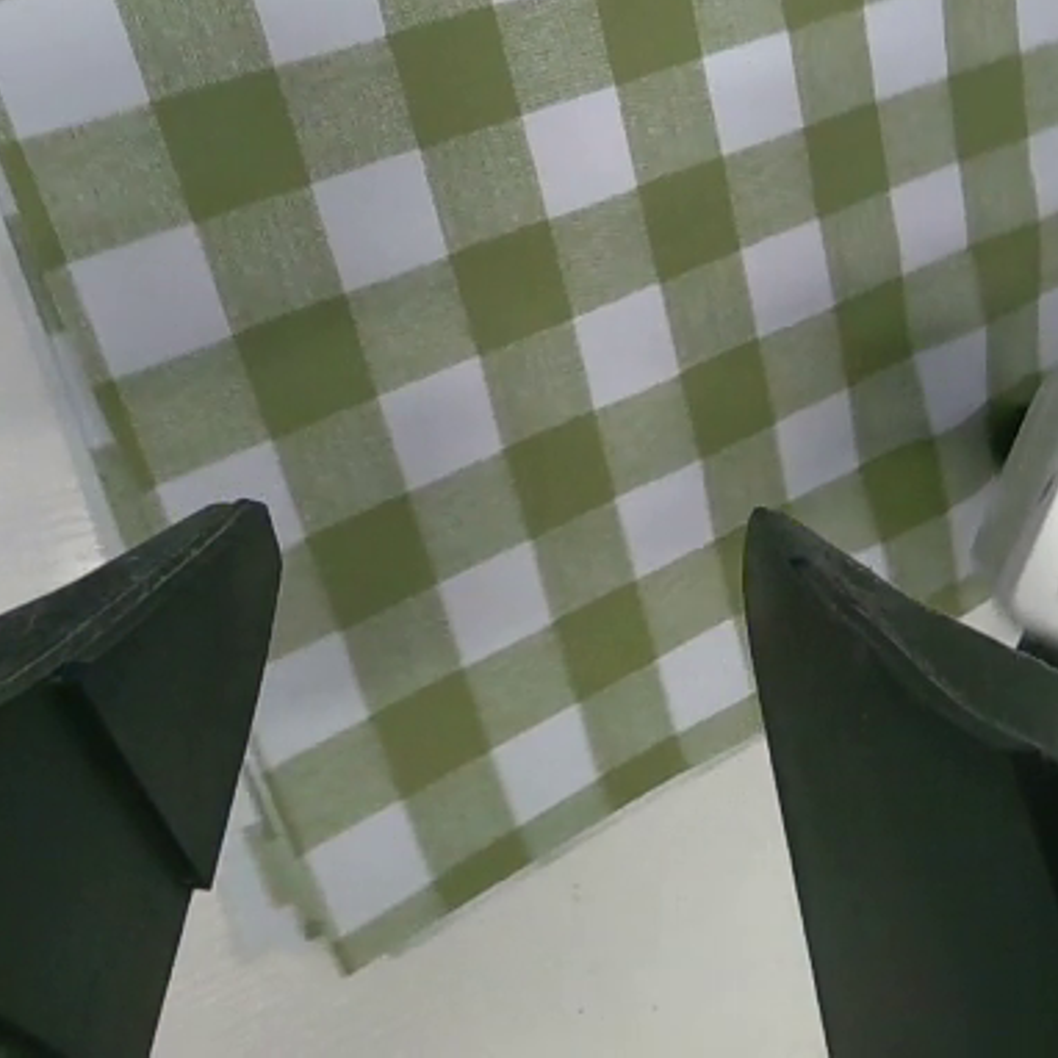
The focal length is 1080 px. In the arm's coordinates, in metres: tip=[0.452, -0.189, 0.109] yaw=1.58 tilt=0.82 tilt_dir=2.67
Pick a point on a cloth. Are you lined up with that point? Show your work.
Cloth: at (555, 150)
Going straight down, the gripper lands at: (320, 412)
Offset right in the picture ≈ 0.054 m
Offset up in the picture ≈ 0.056 m
Picture right, in the arm's axes = (cos(yaw), sin(yaw)) = (cos(1.58), sin(1.58)) = (-0.009, 1.000)
Picture up, in the arm's axes = (-sin(yaw), cos(yaw)) = (-1.000, -0.009)
Move = offset right * picture right + offset up * picture up = 0.054 * (-0.009, 1.000) + 0.056 * (-1.000, -0.009) = (-0.056, 0.053) m
New position = tip + move = (0.452, -0.189) + (-0.056, 0.053) = (0.396, -0.136) m
Length of the move = sqrt((-0.056)^2 + 0.053^2) = 0.077 m
Lined up (within 0.02 m)? 0.077 >= 0.02, so no
